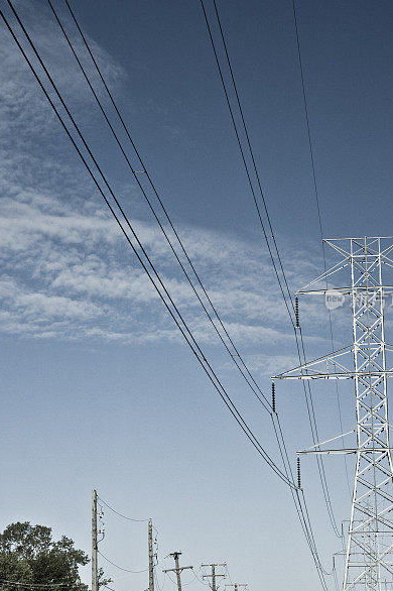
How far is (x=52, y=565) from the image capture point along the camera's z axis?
7538cm

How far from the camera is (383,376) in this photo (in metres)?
36.3

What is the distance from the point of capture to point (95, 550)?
3712 cm

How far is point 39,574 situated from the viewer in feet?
243

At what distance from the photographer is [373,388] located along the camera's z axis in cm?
3674

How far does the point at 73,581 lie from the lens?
75.8 metres

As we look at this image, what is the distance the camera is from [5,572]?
68.9 metres

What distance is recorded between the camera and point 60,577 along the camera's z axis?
75232 mm
